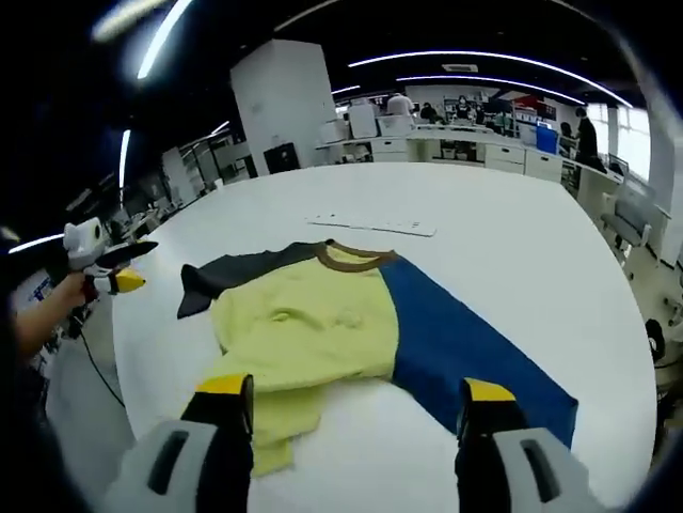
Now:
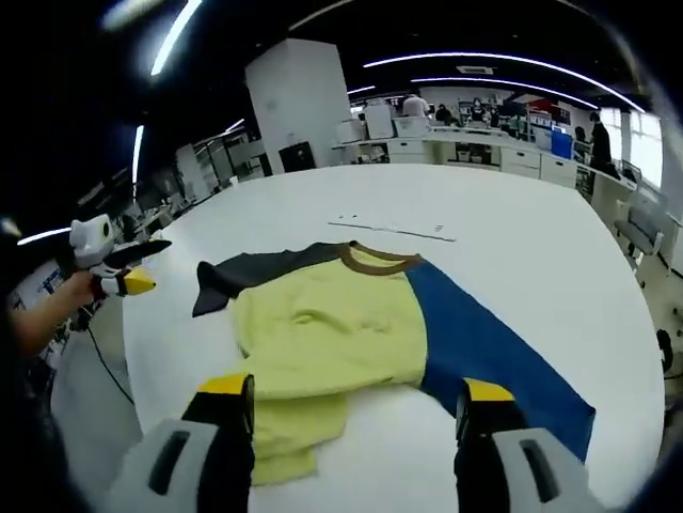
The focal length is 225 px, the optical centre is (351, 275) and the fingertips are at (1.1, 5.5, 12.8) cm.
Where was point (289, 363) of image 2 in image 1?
[264, 358]
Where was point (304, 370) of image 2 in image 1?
[280, 366]
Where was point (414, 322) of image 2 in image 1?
[387, 317]
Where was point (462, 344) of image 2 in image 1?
[435, 337]
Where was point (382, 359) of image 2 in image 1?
[354, 354]
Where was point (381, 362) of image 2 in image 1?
[352, 357]
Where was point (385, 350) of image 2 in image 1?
[357, 344]
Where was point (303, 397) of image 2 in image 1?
[277, 390]
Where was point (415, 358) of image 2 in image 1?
[386, 352]
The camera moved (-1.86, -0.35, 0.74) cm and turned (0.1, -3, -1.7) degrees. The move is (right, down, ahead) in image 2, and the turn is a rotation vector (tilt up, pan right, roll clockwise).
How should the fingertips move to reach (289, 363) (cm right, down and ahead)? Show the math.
Same point in image 1: (264, 358)
Lens distortion: too large to triangulate
Depth by eye ~ 19.5 cm
Right of the camera ~ -5.9 cm
Down from the camera ~ 8.2 cm
Offset = (right, down, depth) - fingertips = (-5.9, 8.2, 19.5) - (1.1, 5.5, 12.8) = (-7.0, 2.7, 6.7) cm
Between the fingers? no
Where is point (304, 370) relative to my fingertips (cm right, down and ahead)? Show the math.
Same point in image 1: (280, 366)
Lens distortion: too large to triangulate
Depth by eye ~ 18.7 cm
Right of the camera ~ -4.2 cm
Down from the camera ~ 8.5 cm
Offset = (right, down, depth) - fingertips = (-4.2, 8.5, 18.7) - (1.1, 5.5, 12.8) = (-5.3, 3.0, 5.9) cm
Between the fingers? no
